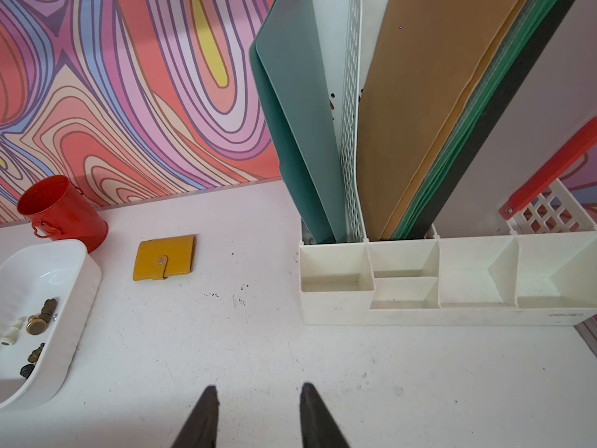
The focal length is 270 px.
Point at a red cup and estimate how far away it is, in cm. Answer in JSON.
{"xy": [56, 208], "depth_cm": 46.8}
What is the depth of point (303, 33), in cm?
32.4
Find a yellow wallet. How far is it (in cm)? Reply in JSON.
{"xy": [164, 256], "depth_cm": 48.2}
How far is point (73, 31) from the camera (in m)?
0.414
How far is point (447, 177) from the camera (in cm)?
27.0
